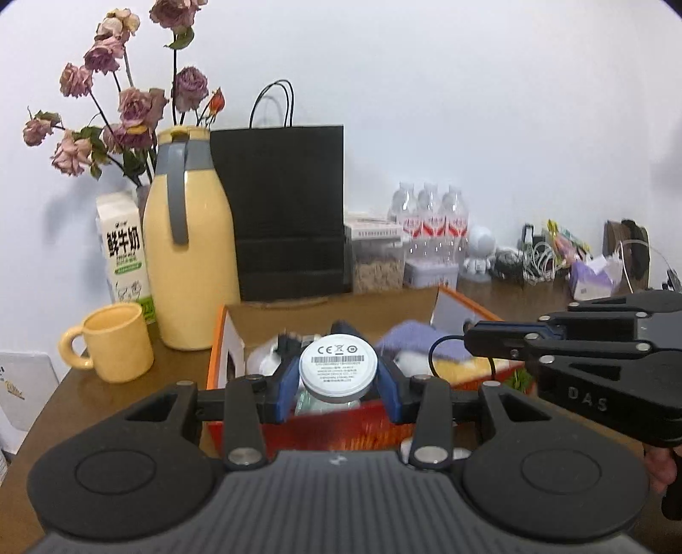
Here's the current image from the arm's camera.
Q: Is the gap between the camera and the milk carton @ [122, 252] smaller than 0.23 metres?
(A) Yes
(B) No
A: (B)
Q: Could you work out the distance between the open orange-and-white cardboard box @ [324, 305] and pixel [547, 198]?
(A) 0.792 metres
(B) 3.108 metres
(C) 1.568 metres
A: (A)
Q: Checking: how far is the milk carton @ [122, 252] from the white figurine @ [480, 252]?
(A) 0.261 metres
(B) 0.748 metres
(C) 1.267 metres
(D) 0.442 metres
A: (B)
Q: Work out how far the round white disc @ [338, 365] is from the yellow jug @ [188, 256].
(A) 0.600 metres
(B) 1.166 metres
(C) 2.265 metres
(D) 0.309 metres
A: (D)
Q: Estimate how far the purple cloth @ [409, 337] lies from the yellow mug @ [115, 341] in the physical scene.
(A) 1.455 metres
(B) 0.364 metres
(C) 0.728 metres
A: (B)
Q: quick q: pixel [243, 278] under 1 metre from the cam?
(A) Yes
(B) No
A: (A)
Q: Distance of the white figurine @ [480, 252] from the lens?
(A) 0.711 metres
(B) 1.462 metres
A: (A)
